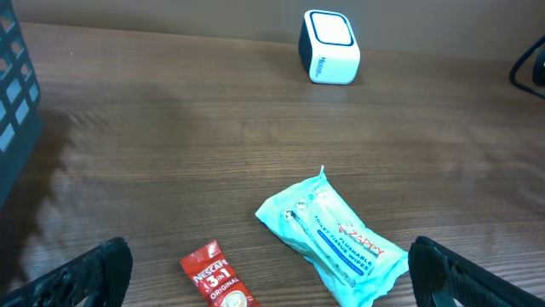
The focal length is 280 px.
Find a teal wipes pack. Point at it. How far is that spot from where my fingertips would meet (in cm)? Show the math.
Where the fingertips would meet: at (270, 252), depth ≈ 9.5 cm
Teal wipes pack: at (335, 243), depth ≈ 23.7 cm
Ahead = object depth − fingertip depth = 23.7 − 9.5 = 14.2 cm
Right of the fingertips ≈ 5.5 cm
Down from the fingertips ≈ 4.3 cm
Total distance = √(ahead² + right² + down²) = √(14.2² + 5.5² + 4.3²) = 15.8 cm
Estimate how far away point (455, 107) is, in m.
0.513
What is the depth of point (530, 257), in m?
0.290
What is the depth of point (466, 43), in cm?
69.3
